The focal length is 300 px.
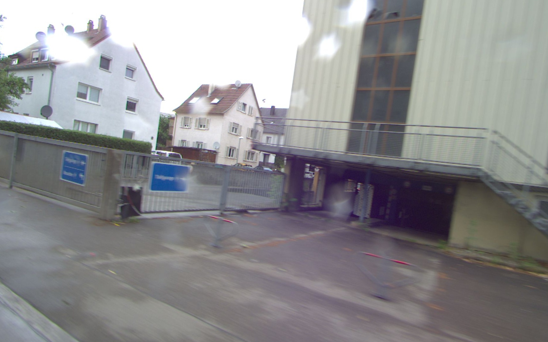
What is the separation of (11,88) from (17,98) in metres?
0.83

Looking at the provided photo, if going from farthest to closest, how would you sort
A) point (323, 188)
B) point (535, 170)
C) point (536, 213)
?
point (323, 188) → point (535, 170) → point (536, 213)

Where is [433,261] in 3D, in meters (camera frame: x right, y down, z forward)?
(3.82, 2.08, 7.10)

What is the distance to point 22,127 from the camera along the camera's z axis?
16.3 m

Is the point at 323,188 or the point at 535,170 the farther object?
the point at 323,188

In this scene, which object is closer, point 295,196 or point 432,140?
point 432,140

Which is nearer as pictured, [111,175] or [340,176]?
[111,175]

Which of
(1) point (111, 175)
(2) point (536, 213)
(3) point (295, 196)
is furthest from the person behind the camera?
(3) point (295, 196)

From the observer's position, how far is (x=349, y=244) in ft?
25.3

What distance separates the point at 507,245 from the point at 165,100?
97.2 feet

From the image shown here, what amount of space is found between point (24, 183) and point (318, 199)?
11840mm

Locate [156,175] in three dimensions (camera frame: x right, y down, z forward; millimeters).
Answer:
(-2893, 101, 7589)

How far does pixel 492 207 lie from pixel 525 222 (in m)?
0.87

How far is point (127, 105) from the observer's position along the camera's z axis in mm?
30751

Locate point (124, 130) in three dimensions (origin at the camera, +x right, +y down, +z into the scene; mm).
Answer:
(-13493, -3513, 28074)

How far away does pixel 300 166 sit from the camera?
44.1ft

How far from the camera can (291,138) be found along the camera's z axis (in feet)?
41.4

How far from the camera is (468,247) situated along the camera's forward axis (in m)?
9.10

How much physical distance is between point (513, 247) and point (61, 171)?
489 inches

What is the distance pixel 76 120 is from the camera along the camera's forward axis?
24554 mm

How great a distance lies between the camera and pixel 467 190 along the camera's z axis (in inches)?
365

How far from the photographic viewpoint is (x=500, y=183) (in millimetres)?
7999

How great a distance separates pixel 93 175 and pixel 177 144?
33.4 metres
